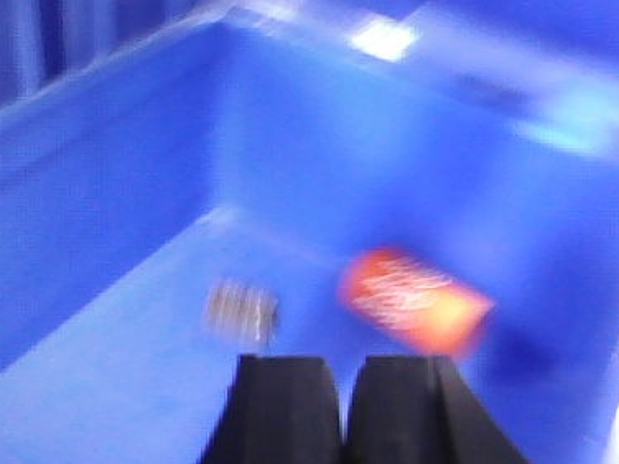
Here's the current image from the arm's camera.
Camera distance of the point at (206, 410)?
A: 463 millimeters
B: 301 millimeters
A
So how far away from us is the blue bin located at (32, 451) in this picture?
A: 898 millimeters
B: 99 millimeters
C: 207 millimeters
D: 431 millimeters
D
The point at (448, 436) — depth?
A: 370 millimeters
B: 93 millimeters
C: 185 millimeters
B
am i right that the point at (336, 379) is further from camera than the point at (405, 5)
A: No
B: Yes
A
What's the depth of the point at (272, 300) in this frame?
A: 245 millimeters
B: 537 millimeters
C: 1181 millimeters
B
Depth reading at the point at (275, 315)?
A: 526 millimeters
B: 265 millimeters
A
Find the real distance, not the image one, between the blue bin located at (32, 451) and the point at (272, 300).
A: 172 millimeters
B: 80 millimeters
A
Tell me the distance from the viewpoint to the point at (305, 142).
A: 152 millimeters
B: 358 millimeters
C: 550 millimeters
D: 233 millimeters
C
